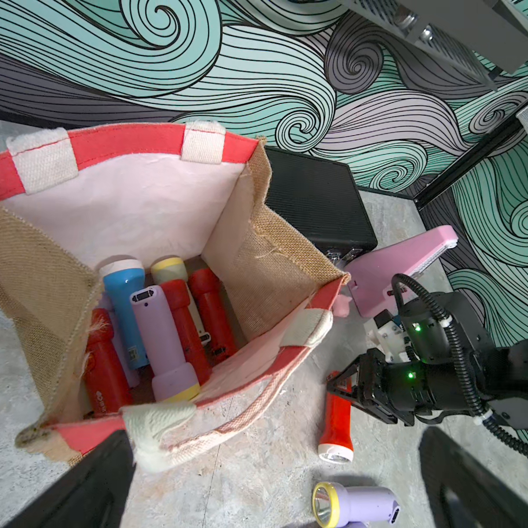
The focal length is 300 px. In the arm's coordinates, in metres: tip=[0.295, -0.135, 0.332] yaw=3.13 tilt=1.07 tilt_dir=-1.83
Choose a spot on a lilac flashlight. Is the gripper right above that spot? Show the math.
Lilac flashlight: at (343, 504)
Spot straight below the gripper: (161, 455)
Gap right in the image ≈ 0.229 m
Gap up in the image ≈ -0.050 m
Image right, in the arm's axes = (cos(yaw), sin(yaw)) = (cos(3.13), sin(3.13)) = (-1.000, 0.012)
Image up, in the arm's axes = (-sin(yaw), cos(yaw)) = (-0.012, -1.000)
Move = gap right · image right + gap up · image up = 0.229 · (-1.000, 0.012) + (-0.050) · (-0.012, -1.000) = (-0.228, 0.053) m
New position = tip + move = (0.295, -0.135) + (-0.228, 0.053) = (0.067, -0.082) m
Length of the move = √((-0.228)² + 0.053²) = 0.234 m
Lined up (within 0.02 m)? 0.234 ≥ 0.02, so no
